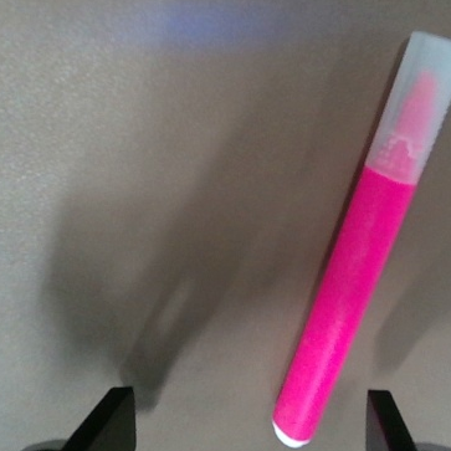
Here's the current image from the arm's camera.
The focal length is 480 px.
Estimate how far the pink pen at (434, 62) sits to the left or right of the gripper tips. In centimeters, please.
4.7 centimetres right
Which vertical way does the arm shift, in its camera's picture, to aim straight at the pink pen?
Up
